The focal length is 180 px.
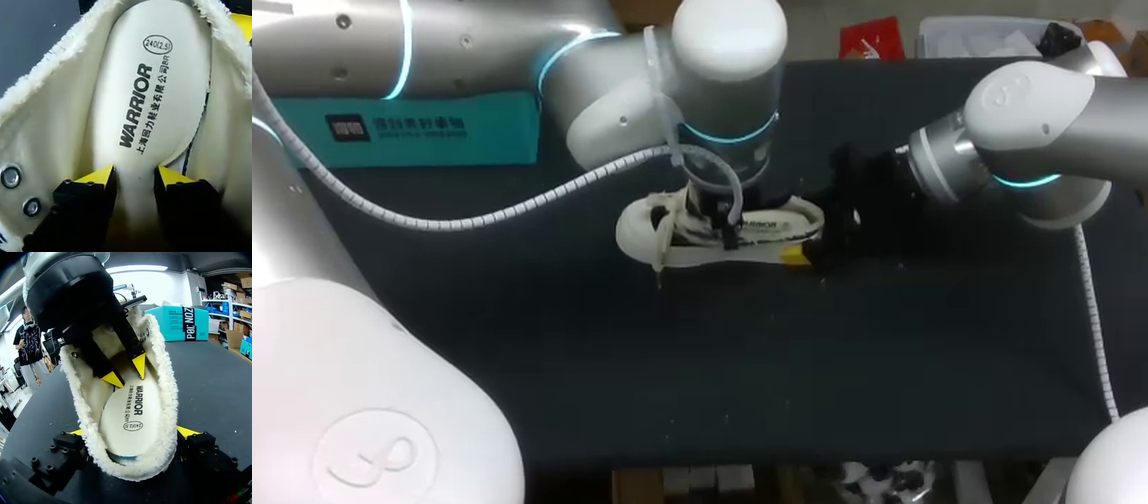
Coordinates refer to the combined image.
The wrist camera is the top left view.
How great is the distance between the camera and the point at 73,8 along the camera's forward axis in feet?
0.454

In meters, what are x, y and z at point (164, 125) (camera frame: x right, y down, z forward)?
(0.022, 0.000, 0.099)

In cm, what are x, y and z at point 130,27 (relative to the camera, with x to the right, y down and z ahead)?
(0.2, -6.0, 9.5)

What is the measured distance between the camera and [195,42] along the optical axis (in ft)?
0.283

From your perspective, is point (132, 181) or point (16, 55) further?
point (16, 55)

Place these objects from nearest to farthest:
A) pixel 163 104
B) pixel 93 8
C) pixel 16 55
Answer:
1. pixel 93 8
2. pixel 163 104
3. pixel 16 55

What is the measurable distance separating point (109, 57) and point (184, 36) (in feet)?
0.152

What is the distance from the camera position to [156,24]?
0.090 metres

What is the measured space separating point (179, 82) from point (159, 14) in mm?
44

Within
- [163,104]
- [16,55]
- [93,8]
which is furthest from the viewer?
[16,55]

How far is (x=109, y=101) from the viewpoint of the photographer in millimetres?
105

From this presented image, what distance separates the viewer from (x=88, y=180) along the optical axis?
0.092 m

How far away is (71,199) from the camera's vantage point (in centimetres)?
7.2

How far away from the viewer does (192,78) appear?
0.091 meters

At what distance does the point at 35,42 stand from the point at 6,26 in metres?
0.104

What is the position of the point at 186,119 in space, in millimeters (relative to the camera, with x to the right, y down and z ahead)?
(34, -3, 95)

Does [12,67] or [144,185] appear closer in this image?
[144,185]

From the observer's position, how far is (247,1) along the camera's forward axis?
2.21 inches

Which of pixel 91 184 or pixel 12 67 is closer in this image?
pixel 91 184

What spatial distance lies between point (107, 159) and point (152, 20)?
0.090 m

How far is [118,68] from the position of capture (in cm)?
10.1

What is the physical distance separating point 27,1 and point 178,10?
0.216m
